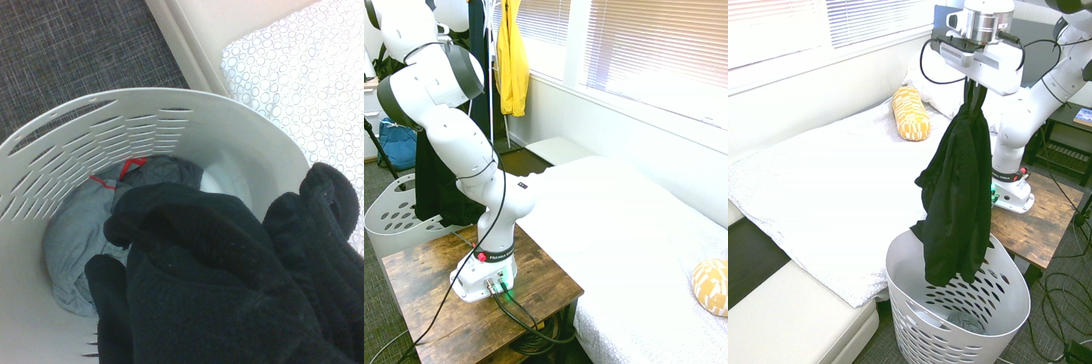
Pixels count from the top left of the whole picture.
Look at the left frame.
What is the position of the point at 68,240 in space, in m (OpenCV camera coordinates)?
(-0.228, 0.117, 1.045)

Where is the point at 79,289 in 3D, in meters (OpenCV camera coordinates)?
(-0.203, 0.214, 1.040)

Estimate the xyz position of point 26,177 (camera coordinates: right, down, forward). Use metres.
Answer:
(-0.222, -0.007, 0.740)

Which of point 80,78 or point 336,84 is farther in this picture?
point 80,78

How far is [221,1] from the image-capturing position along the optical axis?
865 mm

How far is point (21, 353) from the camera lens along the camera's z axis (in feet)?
2.470

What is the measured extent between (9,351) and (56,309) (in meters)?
0.287

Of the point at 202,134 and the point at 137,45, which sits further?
the point at 137,45

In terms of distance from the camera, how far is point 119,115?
71.6 cm

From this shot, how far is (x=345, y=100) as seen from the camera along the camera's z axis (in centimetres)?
81.4

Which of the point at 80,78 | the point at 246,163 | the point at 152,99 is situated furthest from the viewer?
the point at 80,78

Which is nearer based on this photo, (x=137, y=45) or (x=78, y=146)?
(x=78, y=146)

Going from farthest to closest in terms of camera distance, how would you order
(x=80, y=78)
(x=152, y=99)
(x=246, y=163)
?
(x=80, y=78) > (x=246, y=163) > (x=152, y=99)

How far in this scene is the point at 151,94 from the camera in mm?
648

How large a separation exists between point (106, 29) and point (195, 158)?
0.402 meters

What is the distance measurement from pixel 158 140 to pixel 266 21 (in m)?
0.275

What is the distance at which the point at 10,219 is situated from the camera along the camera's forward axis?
2.644 ft

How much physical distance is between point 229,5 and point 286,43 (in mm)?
118

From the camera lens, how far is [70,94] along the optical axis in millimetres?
1230

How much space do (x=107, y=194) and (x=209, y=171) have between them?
0.230 metres

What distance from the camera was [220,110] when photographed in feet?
2.318

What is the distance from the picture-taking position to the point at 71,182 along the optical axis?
0.995 m

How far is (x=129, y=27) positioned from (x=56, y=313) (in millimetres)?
672
